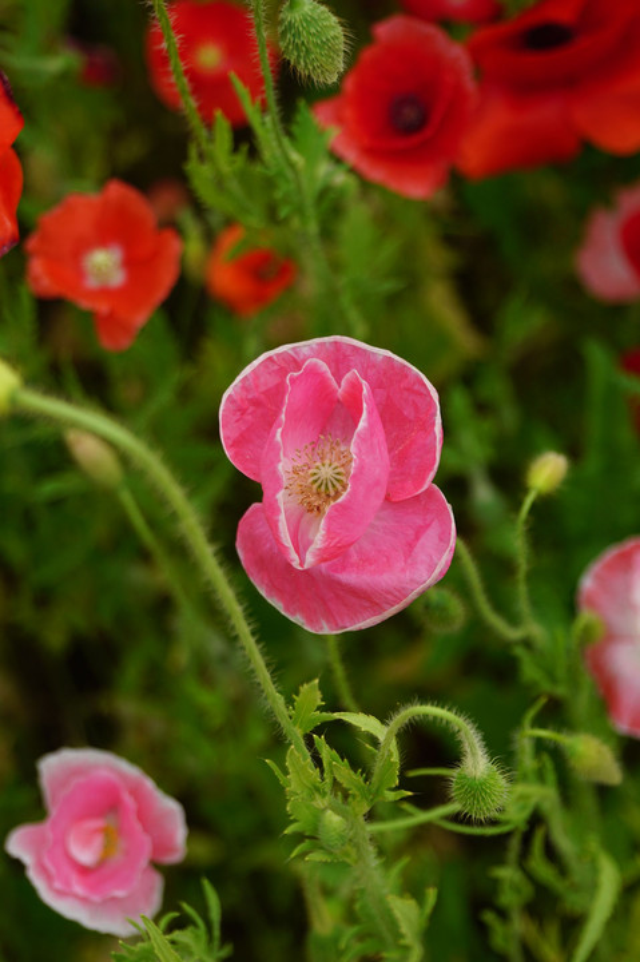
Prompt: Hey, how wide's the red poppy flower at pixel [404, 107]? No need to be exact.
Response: around 6 centimetres

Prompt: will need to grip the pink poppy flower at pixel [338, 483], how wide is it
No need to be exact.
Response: around 5 centimetres

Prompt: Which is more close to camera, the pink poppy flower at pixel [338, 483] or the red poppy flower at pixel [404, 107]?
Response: the pink poppy flower

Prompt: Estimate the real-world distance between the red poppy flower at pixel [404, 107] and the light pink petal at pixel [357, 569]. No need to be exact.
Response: around 26 centimetres

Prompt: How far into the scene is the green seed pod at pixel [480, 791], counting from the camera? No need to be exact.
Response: around 41 centimetres

